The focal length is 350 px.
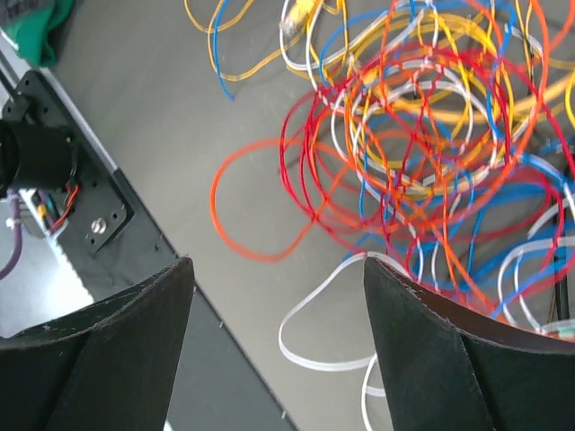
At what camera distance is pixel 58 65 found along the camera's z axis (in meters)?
0.364

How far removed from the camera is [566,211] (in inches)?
8.40

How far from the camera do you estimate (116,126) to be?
34.3 cm

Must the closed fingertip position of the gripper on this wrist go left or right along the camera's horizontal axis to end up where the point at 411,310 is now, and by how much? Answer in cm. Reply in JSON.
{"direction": "right", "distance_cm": 3.8}

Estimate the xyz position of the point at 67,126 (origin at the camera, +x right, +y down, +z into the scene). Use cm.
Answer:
(-22.2, -9.3, 35.2)

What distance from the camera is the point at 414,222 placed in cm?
24.9

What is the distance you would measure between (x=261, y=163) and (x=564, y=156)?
20.6 centimetres

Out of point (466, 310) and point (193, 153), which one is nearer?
point (466, 310)

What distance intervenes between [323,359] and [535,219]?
0.600 ft

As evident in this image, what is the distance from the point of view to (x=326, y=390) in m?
0.285

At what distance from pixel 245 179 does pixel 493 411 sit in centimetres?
25.4

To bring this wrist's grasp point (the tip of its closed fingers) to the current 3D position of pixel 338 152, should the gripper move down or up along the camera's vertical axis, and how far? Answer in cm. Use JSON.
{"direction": "up", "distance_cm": 7.0}

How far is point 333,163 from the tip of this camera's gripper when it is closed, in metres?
0.140

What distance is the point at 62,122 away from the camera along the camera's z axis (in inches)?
13.98

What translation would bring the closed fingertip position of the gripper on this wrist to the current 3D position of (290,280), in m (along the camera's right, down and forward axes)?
(0.006, 0.031, 0.140)

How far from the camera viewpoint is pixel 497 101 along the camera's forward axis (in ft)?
0.710

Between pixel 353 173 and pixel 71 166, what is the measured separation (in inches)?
10.81

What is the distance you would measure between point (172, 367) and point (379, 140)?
0.202m

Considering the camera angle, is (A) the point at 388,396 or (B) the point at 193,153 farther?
(B) the point at 193,153

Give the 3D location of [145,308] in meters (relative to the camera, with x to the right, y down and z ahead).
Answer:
(-0.039, 0.025, 0.097)

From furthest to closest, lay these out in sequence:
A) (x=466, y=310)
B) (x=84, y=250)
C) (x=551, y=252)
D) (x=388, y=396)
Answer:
(x=84, y=250), (x=551, y=252), (x=388, y=396), (x=466, y=310)

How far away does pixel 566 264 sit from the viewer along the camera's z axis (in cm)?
21.7

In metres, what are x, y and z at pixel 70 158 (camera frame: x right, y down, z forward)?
(-0.212, -0.059, 0.341)

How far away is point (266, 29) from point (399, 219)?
182 millimetres

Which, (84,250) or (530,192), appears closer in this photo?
(530,192)

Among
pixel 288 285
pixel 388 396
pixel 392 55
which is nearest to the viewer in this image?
pixel 388 396

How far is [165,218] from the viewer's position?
1.084 feet
